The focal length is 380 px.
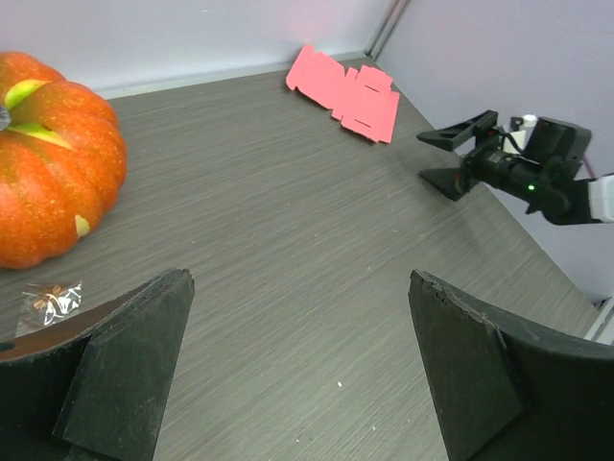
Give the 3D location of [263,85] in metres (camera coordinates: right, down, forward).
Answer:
(-0.081, -0.265, 0.680)

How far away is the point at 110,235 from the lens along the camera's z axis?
447 mm

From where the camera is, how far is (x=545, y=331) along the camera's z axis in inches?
3.37

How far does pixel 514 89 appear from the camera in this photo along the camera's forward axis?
2.301ft

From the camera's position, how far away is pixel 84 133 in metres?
0.36

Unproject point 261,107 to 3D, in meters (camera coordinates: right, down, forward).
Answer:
(-0.080, -0.216, 0.649)

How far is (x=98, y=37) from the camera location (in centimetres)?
49.8

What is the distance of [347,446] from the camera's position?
419 millimetres

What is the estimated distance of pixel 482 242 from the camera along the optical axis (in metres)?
0.67

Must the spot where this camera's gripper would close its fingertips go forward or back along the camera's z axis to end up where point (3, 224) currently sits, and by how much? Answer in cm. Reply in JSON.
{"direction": "forward", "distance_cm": 16.6}

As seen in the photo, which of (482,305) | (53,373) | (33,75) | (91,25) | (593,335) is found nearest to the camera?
(53,373)

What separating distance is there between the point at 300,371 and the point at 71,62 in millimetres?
503

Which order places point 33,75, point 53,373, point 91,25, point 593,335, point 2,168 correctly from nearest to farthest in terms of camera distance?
point 53,373
point 2,168
point 33,75
point 91,25
point 593,335

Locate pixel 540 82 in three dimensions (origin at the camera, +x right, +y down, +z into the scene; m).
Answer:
(0.416, -0.268, 0.666)

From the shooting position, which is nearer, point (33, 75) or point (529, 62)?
point (33, 75)

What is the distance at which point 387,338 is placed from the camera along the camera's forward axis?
0.51 metres

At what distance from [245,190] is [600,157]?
605 millimetres

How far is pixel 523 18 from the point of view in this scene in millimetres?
651

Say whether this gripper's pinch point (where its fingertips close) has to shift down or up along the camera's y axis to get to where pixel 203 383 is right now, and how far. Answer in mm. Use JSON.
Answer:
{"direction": "down", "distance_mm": 143}

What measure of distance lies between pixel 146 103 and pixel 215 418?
45.1 centimetres

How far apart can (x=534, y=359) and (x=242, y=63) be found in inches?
28.57

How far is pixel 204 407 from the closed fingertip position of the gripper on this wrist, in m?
0.31

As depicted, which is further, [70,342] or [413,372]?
[413,372]

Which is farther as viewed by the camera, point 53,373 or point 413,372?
point 413,372

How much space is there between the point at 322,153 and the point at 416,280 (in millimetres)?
525

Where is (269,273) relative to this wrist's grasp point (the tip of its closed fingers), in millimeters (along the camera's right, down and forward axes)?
(-47, 35, 345)

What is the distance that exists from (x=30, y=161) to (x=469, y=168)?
0.58m
